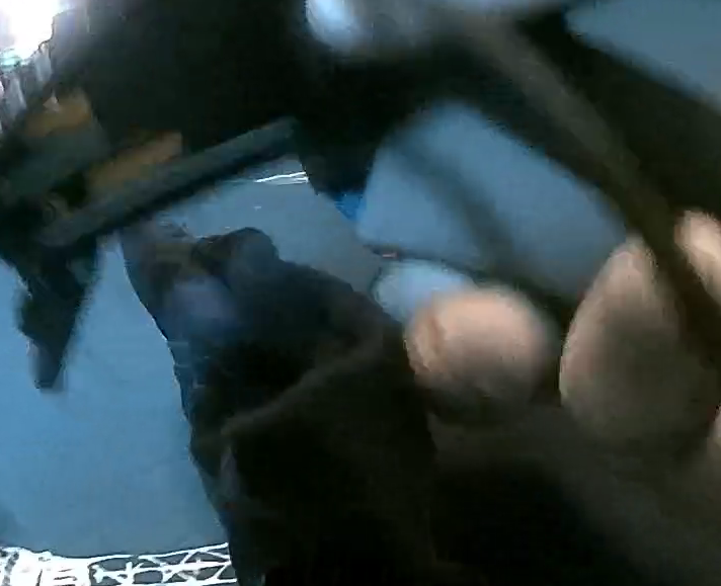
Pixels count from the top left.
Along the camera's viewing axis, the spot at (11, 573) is 219 mm out.
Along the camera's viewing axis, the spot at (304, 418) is 102 mm out.
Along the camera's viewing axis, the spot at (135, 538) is 244 mm out.
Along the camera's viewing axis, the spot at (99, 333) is 408 mm out.
